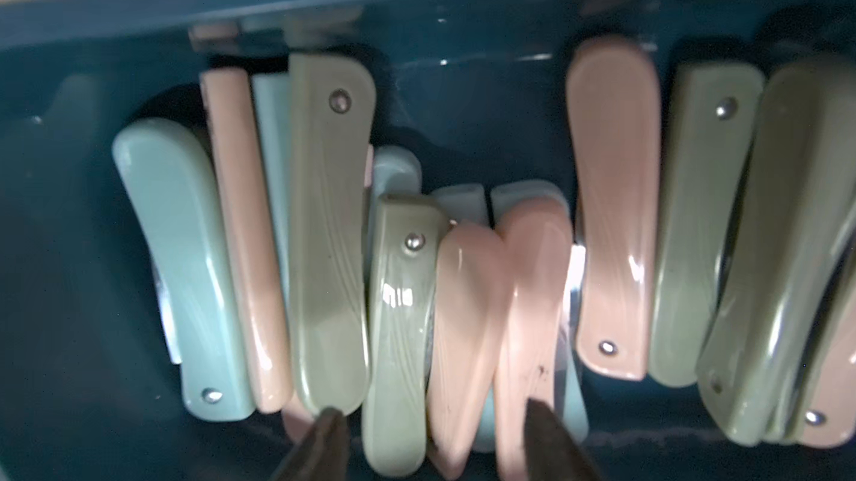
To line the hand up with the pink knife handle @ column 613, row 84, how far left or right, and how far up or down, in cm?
right: 4.5 and up: 6.7

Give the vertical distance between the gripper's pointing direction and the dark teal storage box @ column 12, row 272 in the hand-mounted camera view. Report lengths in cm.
up: 3.3

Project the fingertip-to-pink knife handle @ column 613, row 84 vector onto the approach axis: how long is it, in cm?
4.4

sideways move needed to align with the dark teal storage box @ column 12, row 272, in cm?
left: 9.8

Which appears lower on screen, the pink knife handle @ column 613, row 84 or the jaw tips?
the jaw tips

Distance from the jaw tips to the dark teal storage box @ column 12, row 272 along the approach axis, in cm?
1.3

